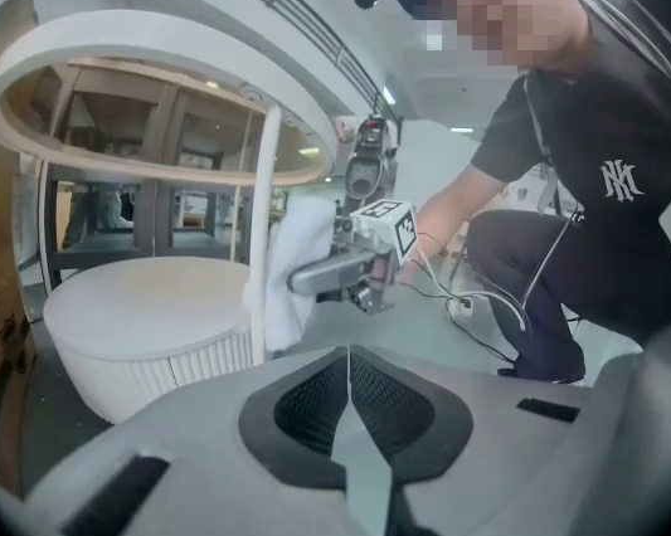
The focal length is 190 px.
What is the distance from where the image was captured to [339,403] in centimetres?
9.8

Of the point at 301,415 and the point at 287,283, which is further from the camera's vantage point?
the point at 287,283

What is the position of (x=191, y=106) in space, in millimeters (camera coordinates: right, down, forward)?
(-508, -553, 437)

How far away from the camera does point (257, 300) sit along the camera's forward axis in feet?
0.549

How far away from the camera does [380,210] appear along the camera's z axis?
0.249m

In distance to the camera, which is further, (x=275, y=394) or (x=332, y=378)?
(x=332, y=378)

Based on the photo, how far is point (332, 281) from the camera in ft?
0.654

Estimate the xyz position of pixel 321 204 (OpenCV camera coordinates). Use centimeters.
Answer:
(-1.4, -6.4, 18.4)

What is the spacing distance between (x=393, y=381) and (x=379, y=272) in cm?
17.7

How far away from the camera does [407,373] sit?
0.078 m

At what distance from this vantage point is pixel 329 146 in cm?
19.5

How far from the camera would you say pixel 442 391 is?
2.35 inches

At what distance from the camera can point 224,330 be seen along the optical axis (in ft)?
0.778

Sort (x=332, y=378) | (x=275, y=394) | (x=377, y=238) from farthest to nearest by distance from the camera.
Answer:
(x=377, y=238) > (x=332, y=378) > (x=275, y=394)

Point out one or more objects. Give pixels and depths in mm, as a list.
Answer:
- slim cream table leg (261, 223): 148 mm

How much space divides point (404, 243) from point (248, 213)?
0.724 m

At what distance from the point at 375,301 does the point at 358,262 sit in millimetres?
78

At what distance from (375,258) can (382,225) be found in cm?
4.2
